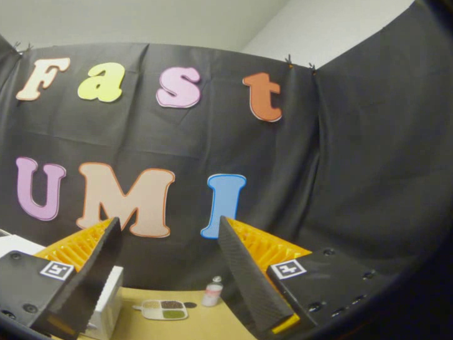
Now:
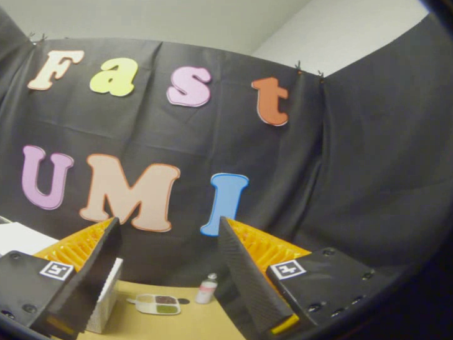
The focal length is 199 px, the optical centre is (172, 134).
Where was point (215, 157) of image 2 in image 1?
[210, 158]
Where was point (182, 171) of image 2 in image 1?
[176, 175]
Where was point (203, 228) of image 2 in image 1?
[203, 231]
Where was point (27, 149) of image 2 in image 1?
[19, 161]
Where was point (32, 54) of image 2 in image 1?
[18, 64]
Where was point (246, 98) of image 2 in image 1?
[238, 95]
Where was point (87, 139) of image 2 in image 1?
[78, 148]
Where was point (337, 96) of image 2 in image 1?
[331, 87]
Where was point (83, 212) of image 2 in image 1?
[79, 222]
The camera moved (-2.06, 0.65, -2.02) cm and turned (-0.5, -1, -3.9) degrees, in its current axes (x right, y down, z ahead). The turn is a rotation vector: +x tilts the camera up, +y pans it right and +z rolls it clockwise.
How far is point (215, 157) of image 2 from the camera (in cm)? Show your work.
Match in image 1: (210, 158)
Lens distortion: small
Corrected for the turn = (210, 158) rotated by (0.5, 1, 3.9) degrees = (212, 159)
Shift in x = 212 - 215 = -3 px, too small to triangulate
Depth: about 83.8 cm
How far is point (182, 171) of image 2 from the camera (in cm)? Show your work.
Match in image 1: (176, 175)
Lens distortion: too large to triangulate
Depth: about 80.8 cm
